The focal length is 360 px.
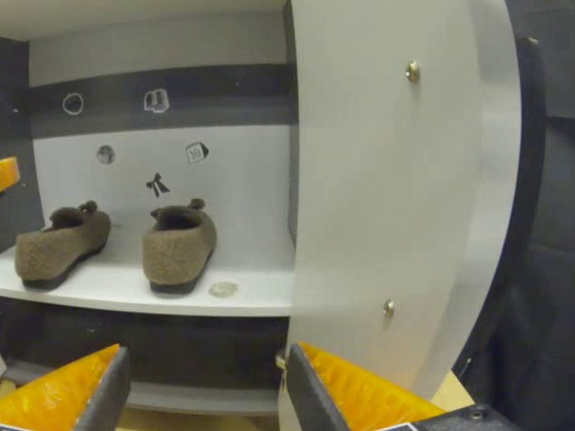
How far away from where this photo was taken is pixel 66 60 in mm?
504

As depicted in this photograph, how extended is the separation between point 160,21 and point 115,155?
0.968 feet

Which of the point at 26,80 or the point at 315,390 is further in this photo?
the point at 26,80

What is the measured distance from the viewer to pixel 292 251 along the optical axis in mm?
518

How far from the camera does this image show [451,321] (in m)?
0.102

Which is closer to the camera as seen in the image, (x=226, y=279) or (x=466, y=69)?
(x=466, y=69)

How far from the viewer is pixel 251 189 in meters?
0.614

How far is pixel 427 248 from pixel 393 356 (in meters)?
0.056

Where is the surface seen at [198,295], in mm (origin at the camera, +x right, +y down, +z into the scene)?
(-101, 106, 389)

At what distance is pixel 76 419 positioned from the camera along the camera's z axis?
7.4 centimetres

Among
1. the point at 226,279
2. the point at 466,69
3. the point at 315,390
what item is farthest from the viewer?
the point at 226,279

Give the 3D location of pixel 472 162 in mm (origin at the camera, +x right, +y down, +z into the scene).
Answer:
(53, -16, 87)

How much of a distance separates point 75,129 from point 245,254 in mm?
413

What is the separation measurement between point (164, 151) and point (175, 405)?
471 mm

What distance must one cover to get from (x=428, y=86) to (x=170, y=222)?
0.414 meters

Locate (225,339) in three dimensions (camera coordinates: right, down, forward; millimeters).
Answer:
(-101, 250, 581)

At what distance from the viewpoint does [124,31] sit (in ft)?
1.644

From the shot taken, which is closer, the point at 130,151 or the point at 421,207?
the point at 421,207

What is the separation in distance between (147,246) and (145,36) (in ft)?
1.422

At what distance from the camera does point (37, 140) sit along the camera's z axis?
1.790 feet

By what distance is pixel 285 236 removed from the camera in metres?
0.586

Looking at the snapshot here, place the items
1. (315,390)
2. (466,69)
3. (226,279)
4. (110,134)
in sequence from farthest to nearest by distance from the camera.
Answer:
(110,134) → (226,279) → (315,390) → (466,69)

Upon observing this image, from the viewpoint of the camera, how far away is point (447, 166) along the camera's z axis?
100mm
